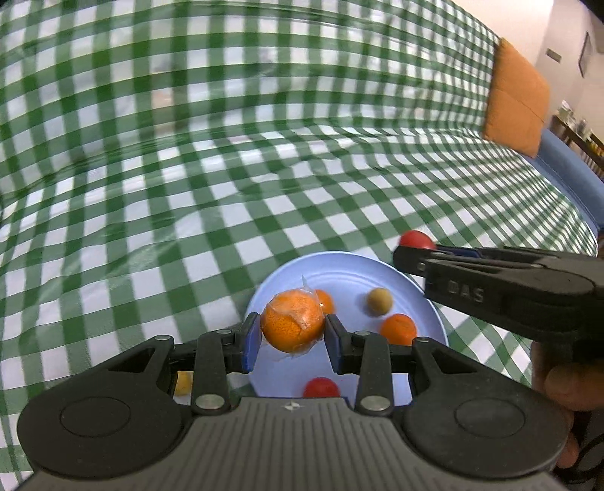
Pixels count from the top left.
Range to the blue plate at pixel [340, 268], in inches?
12 inches
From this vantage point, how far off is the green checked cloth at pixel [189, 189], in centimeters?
36 centimeters
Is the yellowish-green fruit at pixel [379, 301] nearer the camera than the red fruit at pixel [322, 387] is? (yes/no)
No
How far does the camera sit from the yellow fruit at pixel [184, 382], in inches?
8 inches
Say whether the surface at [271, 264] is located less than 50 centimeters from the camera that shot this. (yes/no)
Yes
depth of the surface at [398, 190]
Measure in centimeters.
43 centimeters
